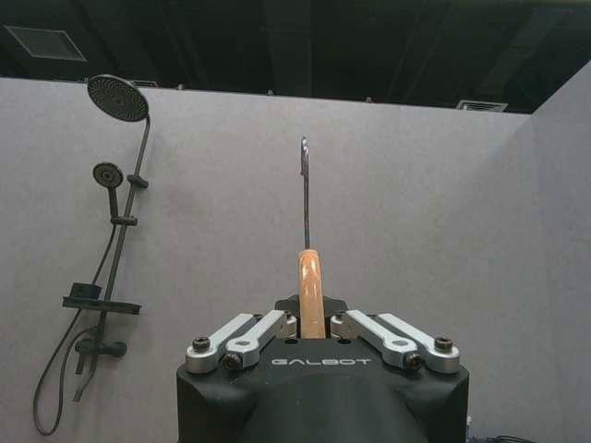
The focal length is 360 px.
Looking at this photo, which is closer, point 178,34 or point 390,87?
point 178,34

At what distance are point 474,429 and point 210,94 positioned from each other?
174.1cm

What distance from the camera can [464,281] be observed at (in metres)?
1.497

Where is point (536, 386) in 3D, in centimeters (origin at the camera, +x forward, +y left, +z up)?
(138.4, -94.7, -62.9)

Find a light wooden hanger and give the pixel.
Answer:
(311,287)

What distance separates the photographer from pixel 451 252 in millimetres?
1533

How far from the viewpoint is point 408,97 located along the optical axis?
446.4 centimetres

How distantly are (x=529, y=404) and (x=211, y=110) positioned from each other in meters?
1.832

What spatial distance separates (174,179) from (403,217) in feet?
3.413

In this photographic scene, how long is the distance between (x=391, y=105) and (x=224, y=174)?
2.747 feet

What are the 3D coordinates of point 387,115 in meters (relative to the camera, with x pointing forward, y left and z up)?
(1.716, -0.454, 0.514)

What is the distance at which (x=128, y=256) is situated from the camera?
1551 millimetres

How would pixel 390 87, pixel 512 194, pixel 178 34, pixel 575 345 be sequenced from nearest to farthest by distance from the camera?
pixel 575 345, pixel 512 194, pixel 178 34, pixel 390 87

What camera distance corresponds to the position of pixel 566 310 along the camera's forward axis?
1.374 m

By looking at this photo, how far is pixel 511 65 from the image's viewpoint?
3427 mm

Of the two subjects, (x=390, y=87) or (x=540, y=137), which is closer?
(x=540, y=137)

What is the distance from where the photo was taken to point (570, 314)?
135.6 cm

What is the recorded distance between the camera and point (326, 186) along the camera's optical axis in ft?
5.325
